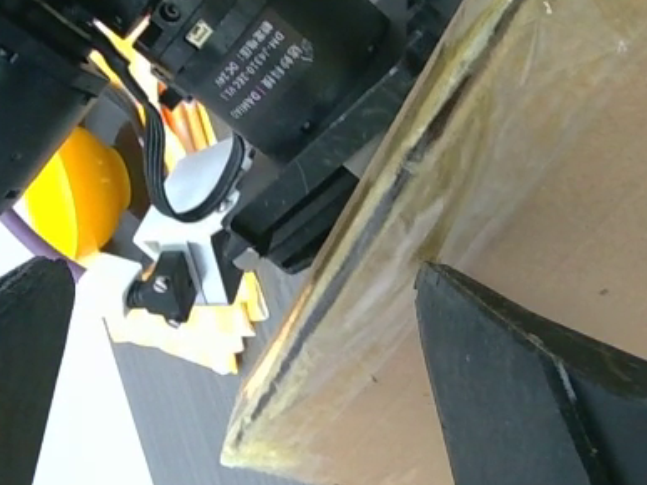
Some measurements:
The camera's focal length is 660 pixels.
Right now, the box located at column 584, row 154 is 0.075 m from the gripper tips.
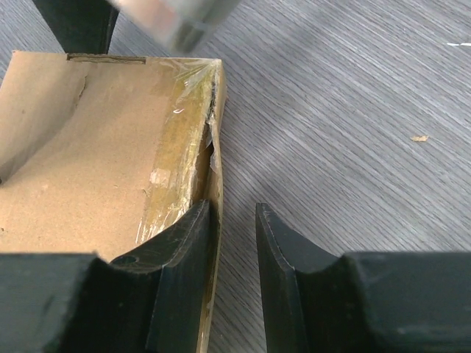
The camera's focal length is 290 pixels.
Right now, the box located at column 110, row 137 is 0.074 m from the gripper tips.
